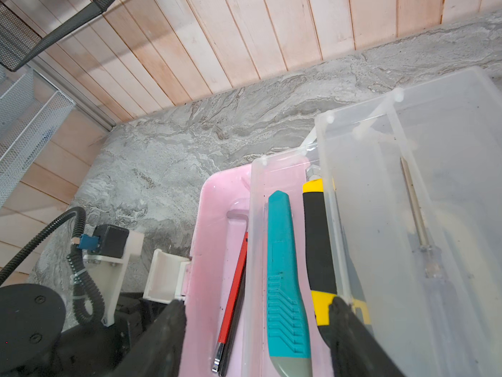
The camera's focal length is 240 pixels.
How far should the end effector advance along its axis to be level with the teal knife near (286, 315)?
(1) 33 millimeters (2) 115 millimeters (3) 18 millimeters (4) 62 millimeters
(4) 62 millimeters

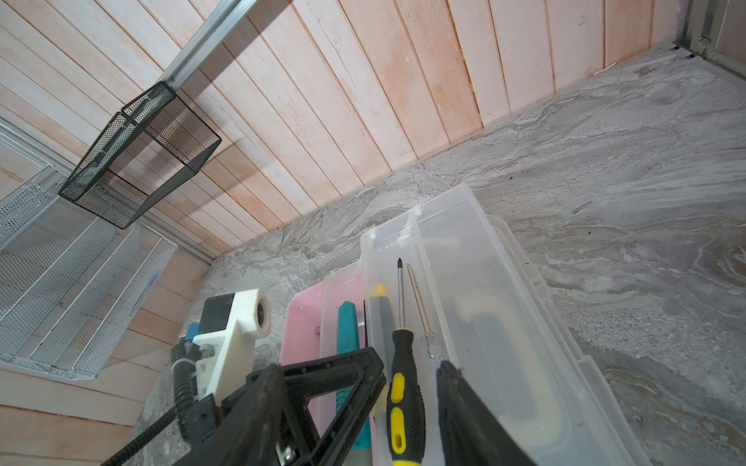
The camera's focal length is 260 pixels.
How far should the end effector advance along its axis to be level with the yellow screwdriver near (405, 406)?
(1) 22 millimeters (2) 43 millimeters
(2) 43 millimeters

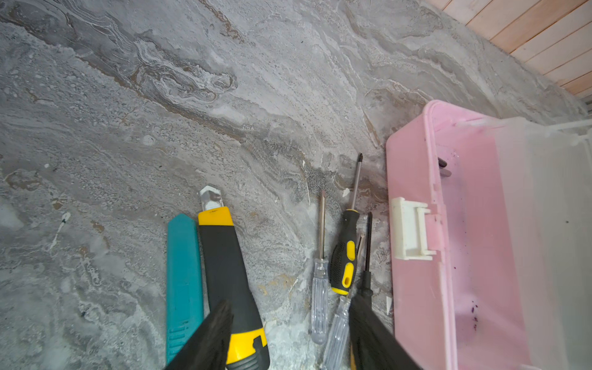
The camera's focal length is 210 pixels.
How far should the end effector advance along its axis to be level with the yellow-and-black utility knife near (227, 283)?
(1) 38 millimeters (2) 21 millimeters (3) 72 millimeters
(3) 72 millimeters

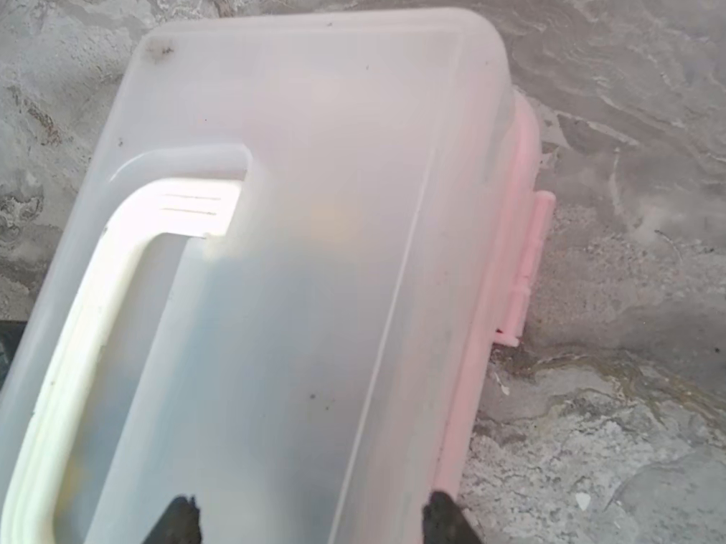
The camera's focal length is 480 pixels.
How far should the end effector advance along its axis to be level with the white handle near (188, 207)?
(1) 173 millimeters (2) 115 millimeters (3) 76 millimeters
(3) 76 millimeters

